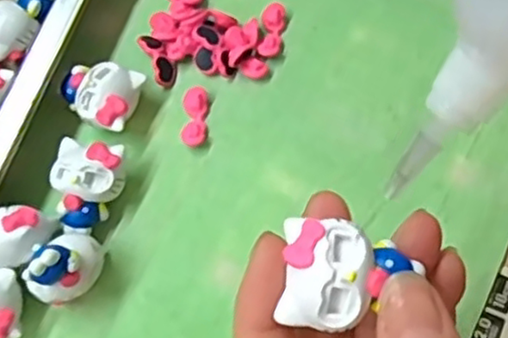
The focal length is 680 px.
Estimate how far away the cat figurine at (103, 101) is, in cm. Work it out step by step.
Edges: (64, 78), (136, 107)
Real span ≈ 3.1 cm
Span in the image = sqrt((136 - 64)^2 + (107 - 78)^2) = 78 px
Distance = focal length * real span / span in the image = 680 * 3.1 / 78 = 27.0 cm
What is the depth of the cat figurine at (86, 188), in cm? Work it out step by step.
Edges: (71, 138), (71, 228)
Real span ≈ 3.4 cm
Span in the image = 228 - 138 = 90 px
Distance = focal length * real span / span in the image = 680 * 3.4 / 90 = 25.7 cm
